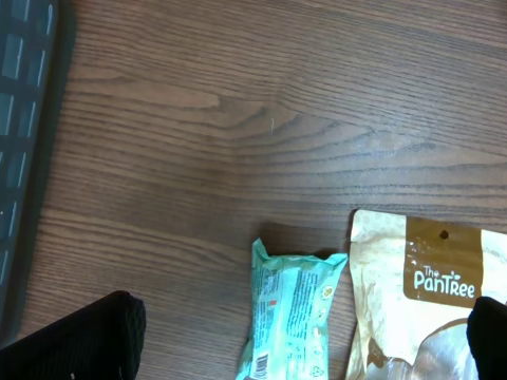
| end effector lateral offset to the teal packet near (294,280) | 0.7 centimetres left |
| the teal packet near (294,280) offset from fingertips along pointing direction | 13.9 centimetres |
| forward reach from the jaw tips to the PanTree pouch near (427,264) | 15.0 centimetres |
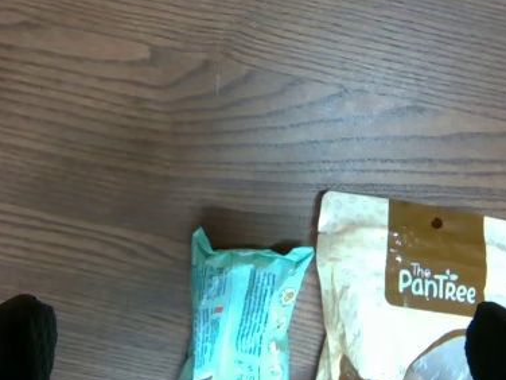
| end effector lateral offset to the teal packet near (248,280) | 0.5 centimetres left |
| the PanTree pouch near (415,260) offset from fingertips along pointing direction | 15.0 centimetres |
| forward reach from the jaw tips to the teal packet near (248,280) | 13.9 centimetres |
